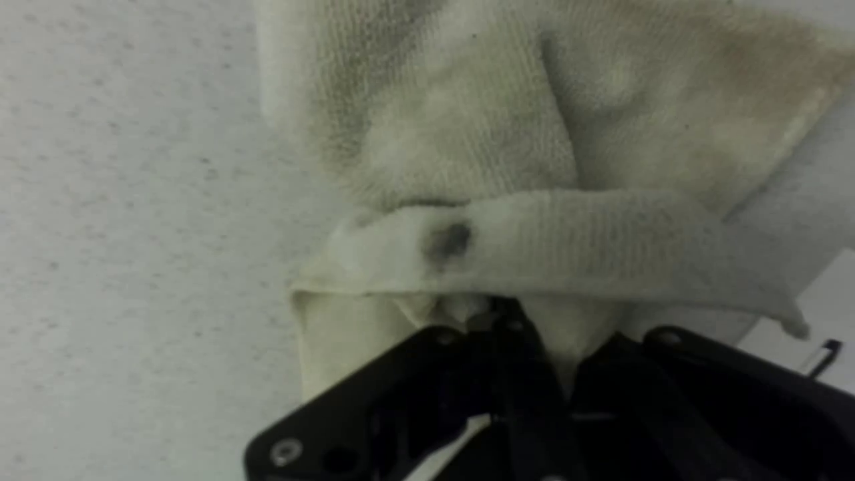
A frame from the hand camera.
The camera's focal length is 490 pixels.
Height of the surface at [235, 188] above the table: 0 centimeters
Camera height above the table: 16 centimeters
